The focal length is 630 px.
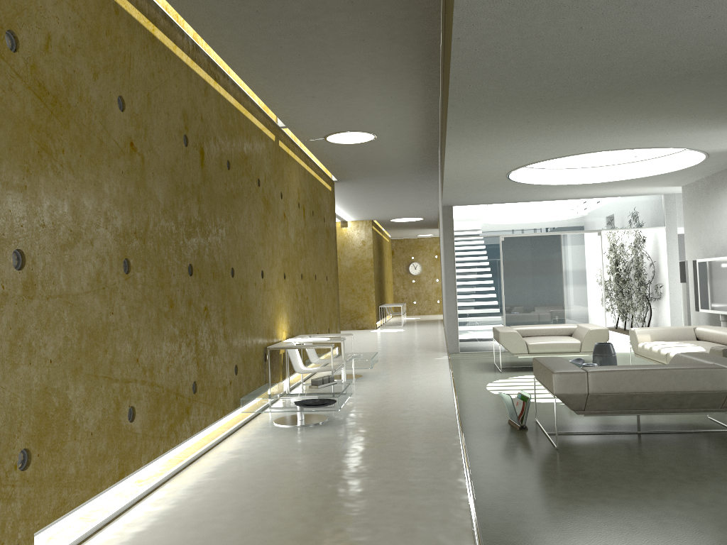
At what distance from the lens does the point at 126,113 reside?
3927 millimetres

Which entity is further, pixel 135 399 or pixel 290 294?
pixel 290 294

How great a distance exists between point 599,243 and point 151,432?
921 centimetres

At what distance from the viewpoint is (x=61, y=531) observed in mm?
3131

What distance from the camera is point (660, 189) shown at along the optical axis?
10622 mm

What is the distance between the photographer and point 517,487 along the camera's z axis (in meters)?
3.85

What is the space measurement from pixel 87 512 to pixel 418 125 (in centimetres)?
606

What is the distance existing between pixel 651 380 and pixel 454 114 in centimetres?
263

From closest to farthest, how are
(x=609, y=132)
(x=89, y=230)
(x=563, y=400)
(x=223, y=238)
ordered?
(x=89, y=230)
(x=563, y=400)
(x=223, y=238)
(x=609, y=132)

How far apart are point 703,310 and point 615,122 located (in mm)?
4603

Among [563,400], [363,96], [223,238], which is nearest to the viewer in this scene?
[563,400]

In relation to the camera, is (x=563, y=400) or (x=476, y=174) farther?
(x=476, y=174)

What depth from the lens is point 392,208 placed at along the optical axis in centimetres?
1640

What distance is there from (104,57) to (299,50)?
6.68 ft

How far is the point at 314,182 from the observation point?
33.1 feet

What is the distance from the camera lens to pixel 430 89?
259 inches

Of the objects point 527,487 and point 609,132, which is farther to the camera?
point 609,132

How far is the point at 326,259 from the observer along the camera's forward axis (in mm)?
10815

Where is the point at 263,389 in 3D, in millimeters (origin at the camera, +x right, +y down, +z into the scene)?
(-984, 1151, 6169)

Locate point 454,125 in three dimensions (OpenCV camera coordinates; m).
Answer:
(0.82, -1.34, 5.73)

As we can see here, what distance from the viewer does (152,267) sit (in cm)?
418

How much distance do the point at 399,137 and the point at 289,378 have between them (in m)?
3.58

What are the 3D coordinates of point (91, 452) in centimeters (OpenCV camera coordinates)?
(-145, 96, 337)
